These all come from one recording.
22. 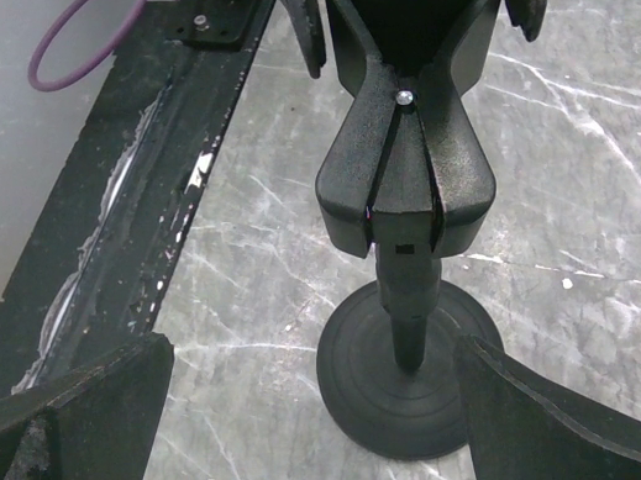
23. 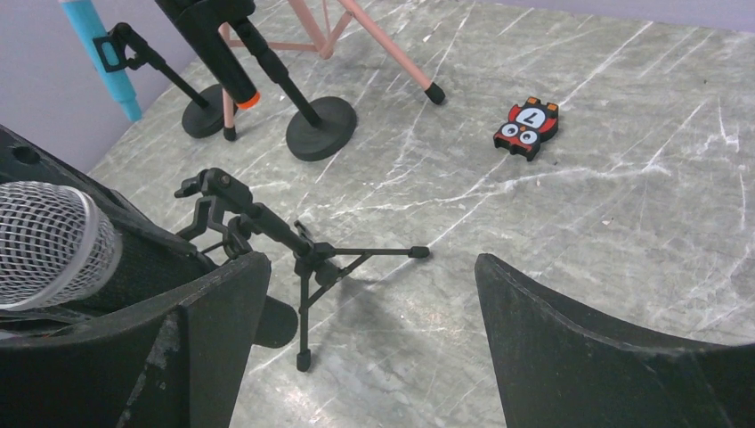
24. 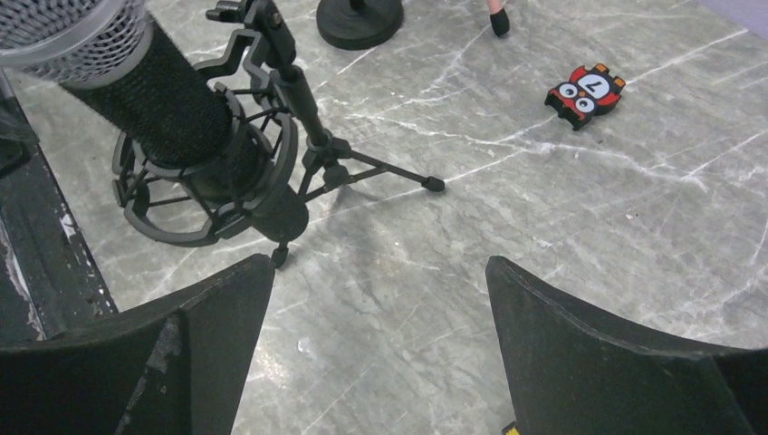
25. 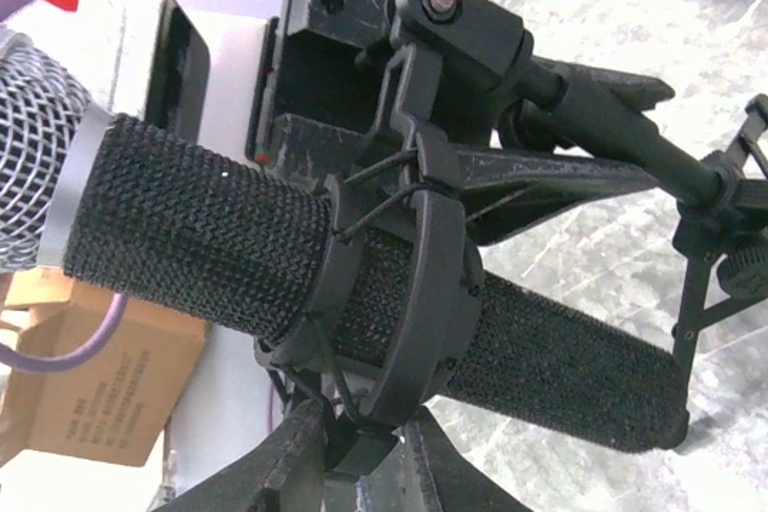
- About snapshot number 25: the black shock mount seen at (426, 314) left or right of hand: Right.
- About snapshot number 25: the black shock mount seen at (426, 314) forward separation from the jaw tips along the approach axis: 0.7 centimeters.
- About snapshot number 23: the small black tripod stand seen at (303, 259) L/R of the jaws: Left.
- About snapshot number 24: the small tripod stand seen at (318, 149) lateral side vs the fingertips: Left.
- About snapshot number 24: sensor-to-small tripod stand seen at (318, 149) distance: 32.4 centimeters.
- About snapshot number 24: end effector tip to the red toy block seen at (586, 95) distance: 35.2 centimeters.
